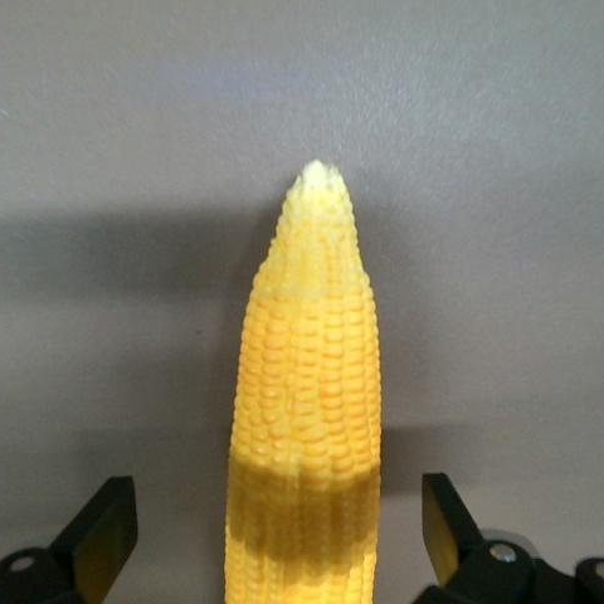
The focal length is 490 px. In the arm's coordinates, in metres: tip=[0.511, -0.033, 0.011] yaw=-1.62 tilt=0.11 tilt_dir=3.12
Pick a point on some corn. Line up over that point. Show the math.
Corn: pixel (302, 512)
Spot straight below the gripper: (280, 481)
Gap right in the picture ≈ 0.008 m
Gap up in the picture ≈ 0.008 m (measured parallel to the ground, though from here the point appears below the landing spot)
Picture right, in the arm's axes = (cos(yaw), sin(yaw)) = (cos(-1.62), sin(-1.62)) = (-0.049, -0.999)
Picture up, in the arm's axes = (-sin(yaw), cos(yaw)) = (0.999, -0.049)
Move = gap right * picture right + gap up * picture up = 0.008 * (-0.049, -0.999) + 0.008 * (0.999, -0.049) = (0.008, -0.008) m
Target = tip + move = (0.511, -0.033) + (0.008, -0.008) = (0.519, -0.041) m
Distance to move = sqrt(0.008^2 + (-0.008)^2) = 0.011 m
Lined up to begin with (within 0.02 m)? 0.011 < 0.02, so yes
